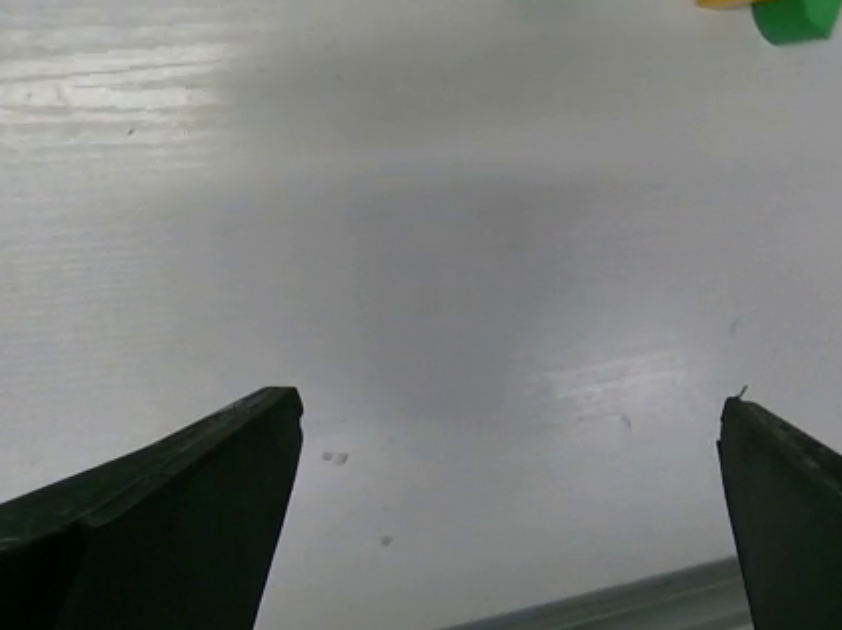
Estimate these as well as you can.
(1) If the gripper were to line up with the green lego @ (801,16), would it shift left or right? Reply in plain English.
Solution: To center on the green lego @ (801,16), the arm must translate right.
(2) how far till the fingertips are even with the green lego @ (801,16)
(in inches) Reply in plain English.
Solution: The approach-axis offset between the TCP and the green lego @ (801,16) is 6.5 in.
